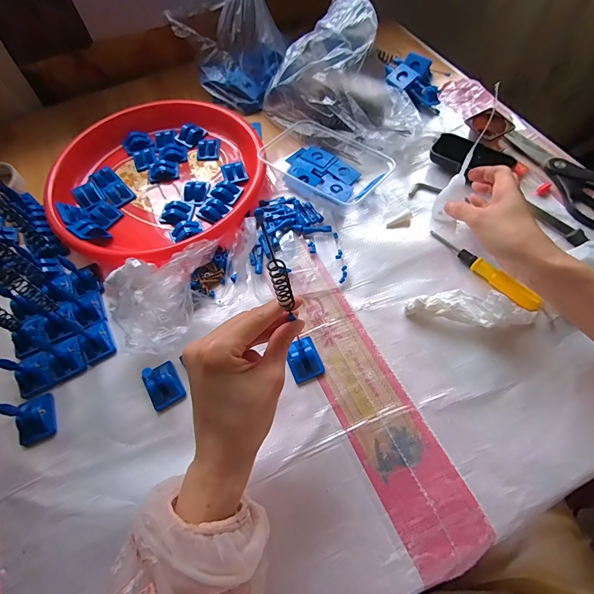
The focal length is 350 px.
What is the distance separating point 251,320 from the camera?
0.255 m

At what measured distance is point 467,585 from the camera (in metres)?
0.387

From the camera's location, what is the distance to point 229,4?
51.3cm

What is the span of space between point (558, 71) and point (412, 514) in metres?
1.456

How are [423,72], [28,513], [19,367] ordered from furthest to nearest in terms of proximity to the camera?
[423,72], [19,367], [28,513]

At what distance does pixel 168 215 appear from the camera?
1.557 ft

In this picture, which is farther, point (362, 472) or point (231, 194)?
point (231, 194)

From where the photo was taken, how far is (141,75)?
665mm

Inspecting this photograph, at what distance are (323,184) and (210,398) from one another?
35.3 cm

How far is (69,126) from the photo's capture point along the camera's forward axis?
0.618m

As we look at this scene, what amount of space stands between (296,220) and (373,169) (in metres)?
0.147

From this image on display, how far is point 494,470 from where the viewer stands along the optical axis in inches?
12.40

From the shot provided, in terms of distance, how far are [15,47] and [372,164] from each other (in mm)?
622

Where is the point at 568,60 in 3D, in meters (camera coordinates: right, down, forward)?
(0.867, -0.756, 1.106)

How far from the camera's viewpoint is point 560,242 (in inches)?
17.09

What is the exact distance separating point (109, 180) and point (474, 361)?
54.8cm

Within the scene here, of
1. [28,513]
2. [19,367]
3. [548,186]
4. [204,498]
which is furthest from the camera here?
[548,186]

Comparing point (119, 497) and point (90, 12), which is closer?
point (119, 497)

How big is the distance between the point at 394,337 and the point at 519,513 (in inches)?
7.42

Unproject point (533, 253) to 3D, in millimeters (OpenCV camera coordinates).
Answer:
(218, -40, 319)

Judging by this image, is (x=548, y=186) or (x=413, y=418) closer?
(x=413, y=418)

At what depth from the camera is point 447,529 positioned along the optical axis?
0.296 m

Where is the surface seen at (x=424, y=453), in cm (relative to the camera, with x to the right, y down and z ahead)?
(12.0, 14.7, 32.5)
